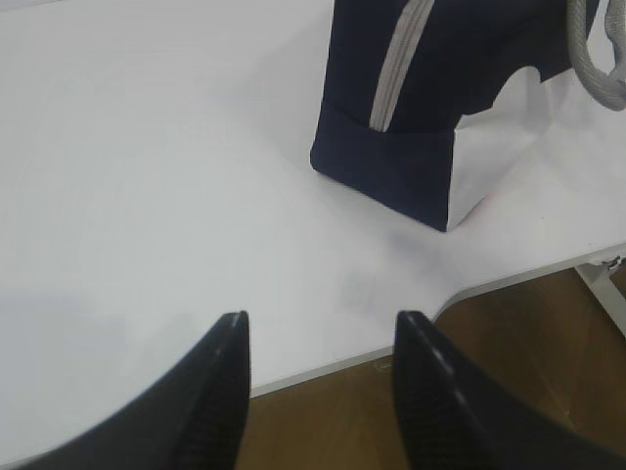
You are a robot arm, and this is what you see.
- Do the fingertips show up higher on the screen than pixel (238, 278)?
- No.
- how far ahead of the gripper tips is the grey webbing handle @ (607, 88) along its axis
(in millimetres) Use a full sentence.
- In the pointing direction, the distance still to close between the jaws and the grey webbing handle @ (607, 88) is 226 millimetres.
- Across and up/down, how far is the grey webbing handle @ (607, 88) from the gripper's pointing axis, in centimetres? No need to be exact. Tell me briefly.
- You'd move 19 centimetres right and 4 centimetres up.
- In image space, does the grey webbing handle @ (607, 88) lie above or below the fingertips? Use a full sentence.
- The grey webbing handle @ (607, 88) appears above the fingertips in the 2D image.
